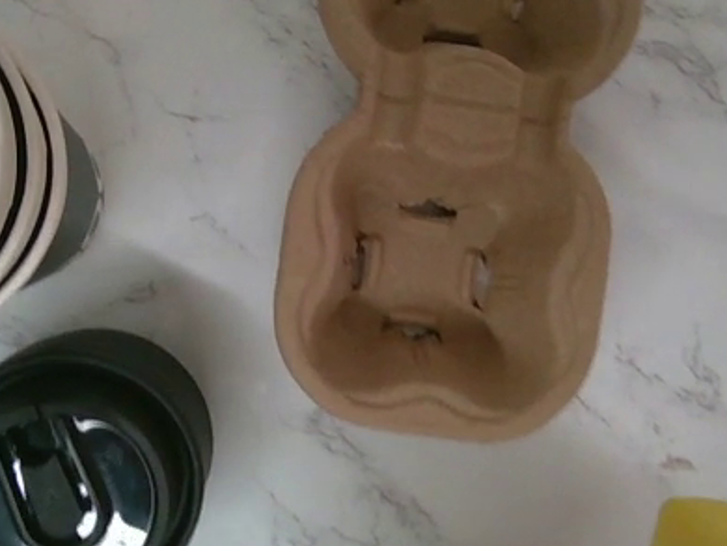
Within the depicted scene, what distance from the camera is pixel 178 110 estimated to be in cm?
28.0

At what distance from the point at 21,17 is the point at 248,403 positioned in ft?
0.57

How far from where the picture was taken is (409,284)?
0.905 feet

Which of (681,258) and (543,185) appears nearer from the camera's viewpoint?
(543,185)

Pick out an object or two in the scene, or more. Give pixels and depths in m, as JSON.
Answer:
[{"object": "pulp two-cup carrier", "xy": [459, 112], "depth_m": 0.234}]

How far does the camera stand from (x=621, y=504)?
30.6cm

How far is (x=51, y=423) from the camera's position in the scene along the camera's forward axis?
0.706ft

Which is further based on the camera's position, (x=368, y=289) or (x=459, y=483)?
(x=459, y=483)

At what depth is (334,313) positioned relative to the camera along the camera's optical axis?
10.18 inches

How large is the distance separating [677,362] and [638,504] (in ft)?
0.19

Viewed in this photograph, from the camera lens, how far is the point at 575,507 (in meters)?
0.30

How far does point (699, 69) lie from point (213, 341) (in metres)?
0.22

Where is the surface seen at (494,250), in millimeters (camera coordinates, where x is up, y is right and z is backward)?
(8, 48, -275)

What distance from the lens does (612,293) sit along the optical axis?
0.995ft

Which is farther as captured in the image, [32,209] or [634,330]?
[634,330]

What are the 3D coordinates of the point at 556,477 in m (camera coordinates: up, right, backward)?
(-0.082, 0.076, -0.302)

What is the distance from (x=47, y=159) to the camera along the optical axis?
169 mm

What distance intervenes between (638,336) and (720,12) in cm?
13.6
